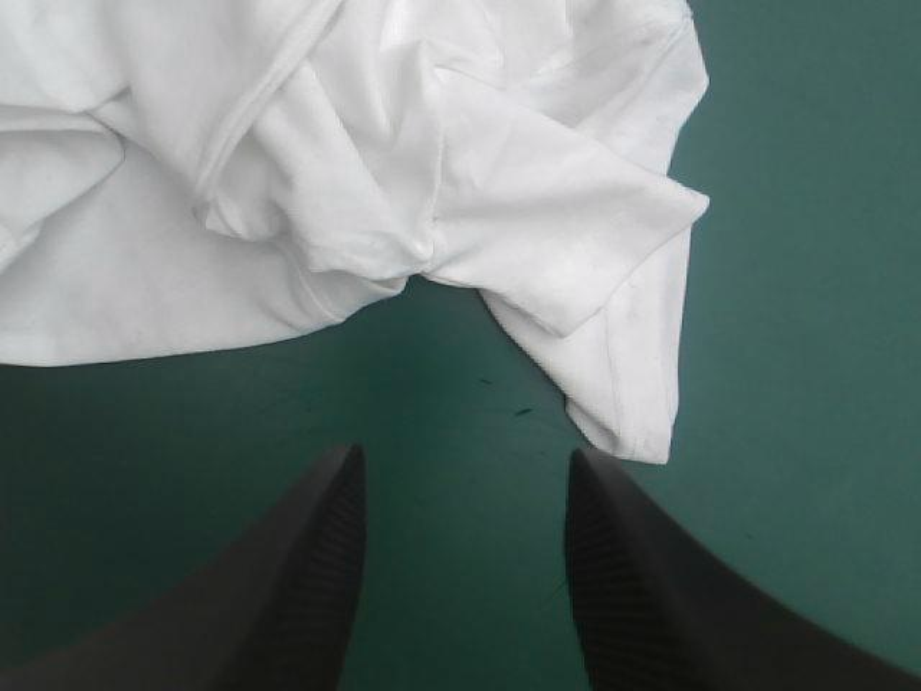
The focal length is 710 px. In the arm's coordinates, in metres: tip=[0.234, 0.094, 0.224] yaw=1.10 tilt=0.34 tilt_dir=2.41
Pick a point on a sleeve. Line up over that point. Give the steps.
Sleeve: at (620, 330)
Going straight down, the gripper lands at: (425, 385)
Gap right in the picture ≈ 0.073 m
Gap up in the picture ≈ 0.022 m
Picture right, in the arm's axes = (cos(yaw), sin(yaw)) = (cos(1.10), sin(1.10)) = (0.454, 0.891)
Picture up, in the arm's axes = (-sin(yaw), cos(yaw)) = (-0.891, 0.454)
Move = gap right * picture right + gap up * picture up = 0.073 * (0.454, 0.891) + 0.022 * (-0.891, 0.454) = (0.014, 0.075) m
Target = tip + move = (0.234, 0.094) + (0.014, 0.075) = (0.248, 0.169) m
Length of the move = sqrt(0.014^2 + 0.075^2) = 0.076 m
Lined up before moving (within 0.02 m)? 0.076 >= 0.02, so no
